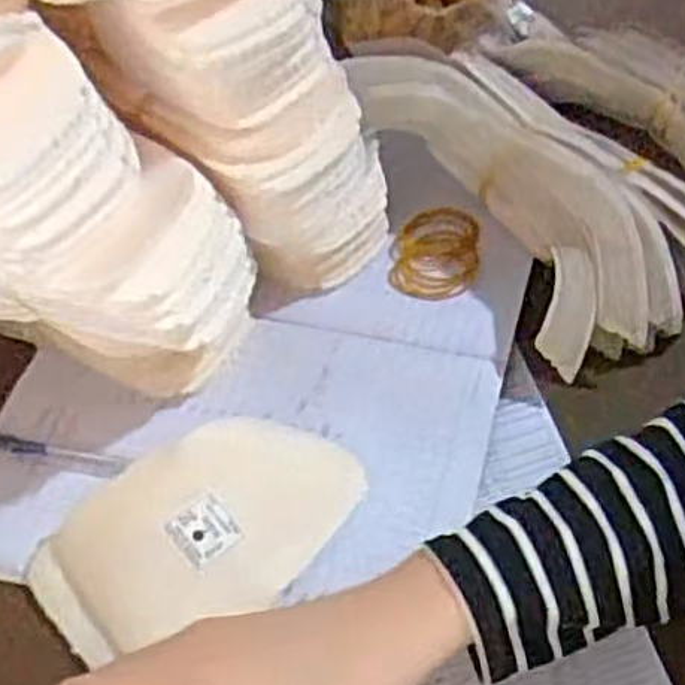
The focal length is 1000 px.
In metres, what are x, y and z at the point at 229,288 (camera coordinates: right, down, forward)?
(-0.051, -0.024, 0.485)

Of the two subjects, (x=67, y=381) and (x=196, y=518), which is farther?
(x=67, y=381)

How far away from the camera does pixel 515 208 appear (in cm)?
53.8

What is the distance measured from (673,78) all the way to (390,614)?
378 millimetres

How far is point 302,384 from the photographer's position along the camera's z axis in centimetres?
54.2

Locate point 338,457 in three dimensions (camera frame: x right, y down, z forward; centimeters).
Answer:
(-0.2, 5.9, 51.4)

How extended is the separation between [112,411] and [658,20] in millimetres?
444

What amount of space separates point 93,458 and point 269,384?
3.74 inches

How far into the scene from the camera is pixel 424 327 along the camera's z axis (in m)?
0.56

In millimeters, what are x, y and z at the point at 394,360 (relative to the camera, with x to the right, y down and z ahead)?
(29, 10, 548)

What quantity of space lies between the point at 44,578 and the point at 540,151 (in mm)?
334

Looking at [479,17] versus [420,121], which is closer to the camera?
[420,121]

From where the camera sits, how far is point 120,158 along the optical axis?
429 millimetres

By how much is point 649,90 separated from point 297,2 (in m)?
0.24

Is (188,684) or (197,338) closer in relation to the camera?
(188,684)

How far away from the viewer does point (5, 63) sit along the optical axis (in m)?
0.39

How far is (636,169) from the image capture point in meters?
0.54

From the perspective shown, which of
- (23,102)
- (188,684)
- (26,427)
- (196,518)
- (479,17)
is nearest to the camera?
(188,684)

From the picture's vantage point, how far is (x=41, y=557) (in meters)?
0.49

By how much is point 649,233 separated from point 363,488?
0.20 meters

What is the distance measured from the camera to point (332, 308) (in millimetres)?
569

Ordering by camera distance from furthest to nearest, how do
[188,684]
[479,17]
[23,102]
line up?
[479,17] → [23,102] → [188,684]

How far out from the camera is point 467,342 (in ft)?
1.79
